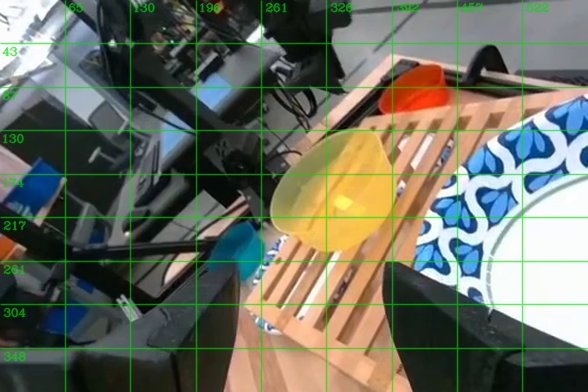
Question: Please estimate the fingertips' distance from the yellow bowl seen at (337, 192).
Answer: ~26.5 cm

